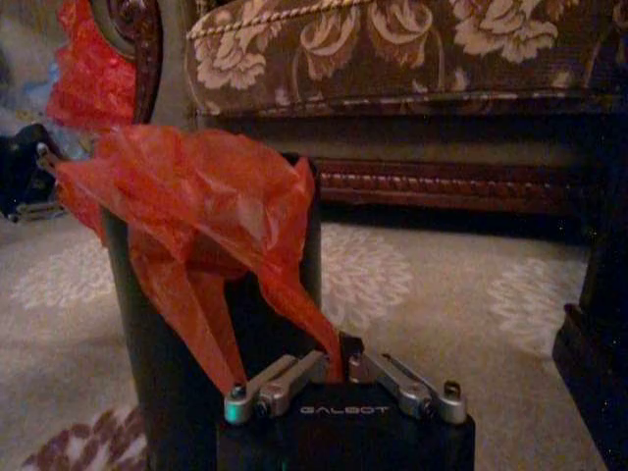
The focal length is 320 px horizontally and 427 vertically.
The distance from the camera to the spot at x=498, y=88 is 64.0 centimeters.
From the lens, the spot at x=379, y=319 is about 60.2 centimeters away.
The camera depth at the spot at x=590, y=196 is 72.0 centimeters.
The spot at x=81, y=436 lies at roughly 41.9 centimeters from the camera.
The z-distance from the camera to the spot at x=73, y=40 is 129.8 centimeters.
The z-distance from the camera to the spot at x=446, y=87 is 66.3 centimeters.
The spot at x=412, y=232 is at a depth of 90.2 centimeters.
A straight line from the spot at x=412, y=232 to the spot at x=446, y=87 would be 32.5 centimeters long.
